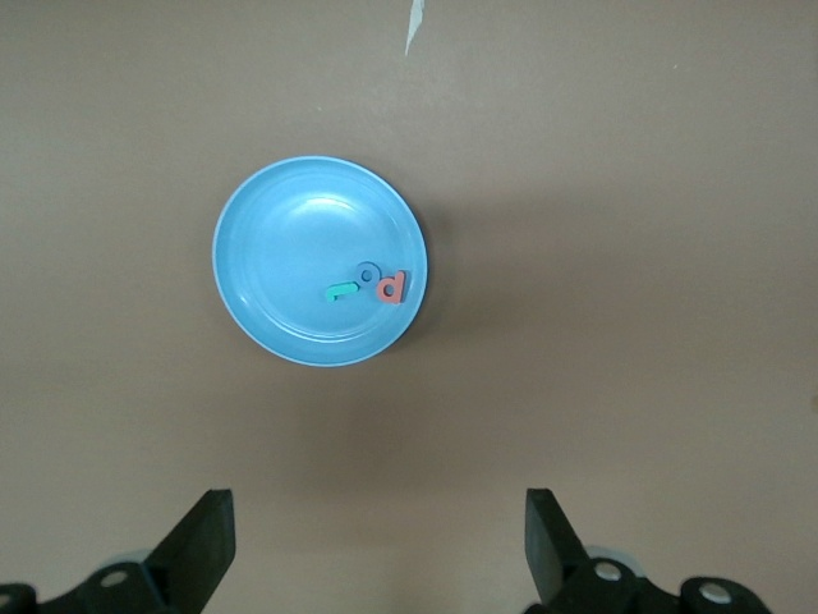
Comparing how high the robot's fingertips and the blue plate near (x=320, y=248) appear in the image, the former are lower.
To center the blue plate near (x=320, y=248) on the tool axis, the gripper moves 3.1 inches left and 3.8 inches up.
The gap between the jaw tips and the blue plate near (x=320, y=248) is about 13.4 inches.
